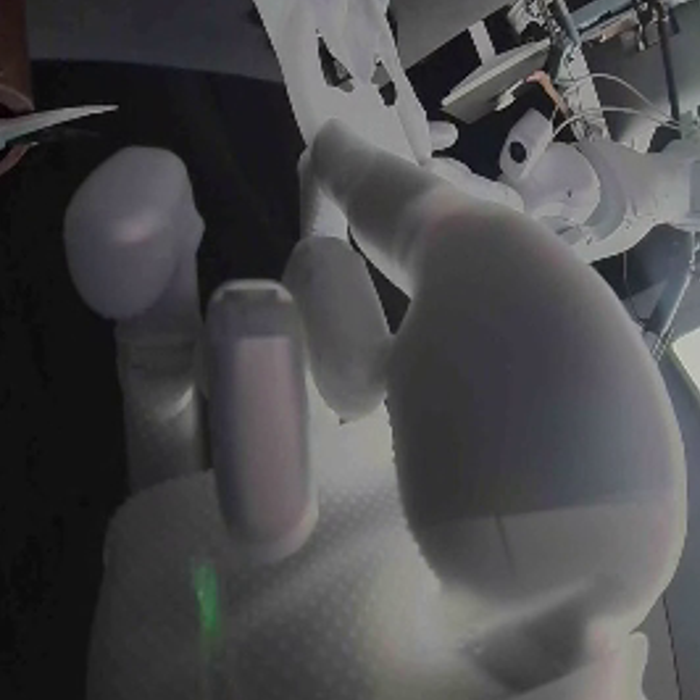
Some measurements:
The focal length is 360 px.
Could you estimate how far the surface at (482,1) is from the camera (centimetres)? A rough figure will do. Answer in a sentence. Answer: The camera sees the surface at (482,1) at a depth of 44 cm.
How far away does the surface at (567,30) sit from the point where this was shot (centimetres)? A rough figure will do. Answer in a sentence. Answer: Looking through the camera, the surface at (567,30) is about 81 cm away.
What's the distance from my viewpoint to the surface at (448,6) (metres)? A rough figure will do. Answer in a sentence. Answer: In this image, the depth of the surface at (448,6) is roughly 0.43 m.
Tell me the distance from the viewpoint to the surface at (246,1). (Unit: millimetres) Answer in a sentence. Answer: The estimated depth of the surface at (246,1) from the camera is 269 mm.
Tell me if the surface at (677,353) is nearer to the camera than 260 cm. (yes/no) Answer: yes
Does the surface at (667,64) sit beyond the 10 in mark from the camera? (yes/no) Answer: yes
